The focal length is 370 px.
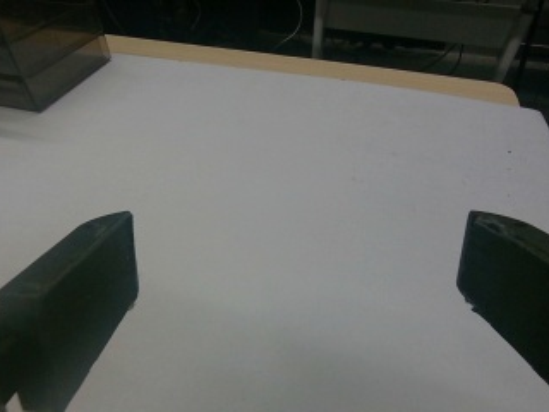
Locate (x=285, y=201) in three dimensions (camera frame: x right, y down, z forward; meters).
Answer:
(0.008, -0.003, 0.282)

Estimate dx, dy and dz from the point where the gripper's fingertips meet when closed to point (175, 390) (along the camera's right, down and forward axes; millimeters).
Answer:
(-55, 87, 74)

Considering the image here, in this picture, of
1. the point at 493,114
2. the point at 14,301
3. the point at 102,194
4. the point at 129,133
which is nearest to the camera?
the point at 14,301

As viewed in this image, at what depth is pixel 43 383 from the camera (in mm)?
60

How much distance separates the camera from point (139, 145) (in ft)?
1.092

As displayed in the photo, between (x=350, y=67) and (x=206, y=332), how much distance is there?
0.372 meters

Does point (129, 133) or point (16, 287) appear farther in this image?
point (129, 133)

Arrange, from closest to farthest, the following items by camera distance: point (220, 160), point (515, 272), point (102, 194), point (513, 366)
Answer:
point (515, 272)
point (513, 366)
point (102, 194)
point (220, 160)

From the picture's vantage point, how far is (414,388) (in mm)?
191

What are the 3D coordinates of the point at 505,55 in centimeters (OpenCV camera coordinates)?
(75.6, -49.3, 124.0)

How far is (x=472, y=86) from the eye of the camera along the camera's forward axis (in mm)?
440

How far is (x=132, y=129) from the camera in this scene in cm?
35.0

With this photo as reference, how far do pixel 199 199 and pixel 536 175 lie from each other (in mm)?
271

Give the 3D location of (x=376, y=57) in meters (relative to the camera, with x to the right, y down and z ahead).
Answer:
(0.444, -0.647, 1.635)

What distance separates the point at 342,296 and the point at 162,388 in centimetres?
11.2

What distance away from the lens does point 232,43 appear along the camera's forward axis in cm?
163.3

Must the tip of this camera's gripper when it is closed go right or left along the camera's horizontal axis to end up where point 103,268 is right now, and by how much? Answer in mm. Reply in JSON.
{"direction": "left", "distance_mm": 40}

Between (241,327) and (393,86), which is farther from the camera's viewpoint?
(393,86)

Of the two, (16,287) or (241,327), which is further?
(241,327)

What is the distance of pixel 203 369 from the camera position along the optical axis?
0.194 m

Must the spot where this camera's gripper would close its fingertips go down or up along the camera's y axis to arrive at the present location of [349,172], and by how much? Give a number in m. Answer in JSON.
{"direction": "up", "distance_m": 0.034}

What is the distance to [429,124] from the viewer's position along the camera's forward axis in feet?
1.179

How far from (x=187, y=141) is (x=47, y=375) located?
29.2 cm

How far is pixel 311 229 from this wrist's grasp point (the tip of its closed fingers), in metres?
0.153

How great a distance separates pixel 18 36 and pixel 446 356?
41.7cm

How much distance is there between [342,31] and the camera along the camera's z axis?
1.621m

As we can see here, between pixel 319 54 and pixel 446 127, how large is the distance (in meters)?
1.247
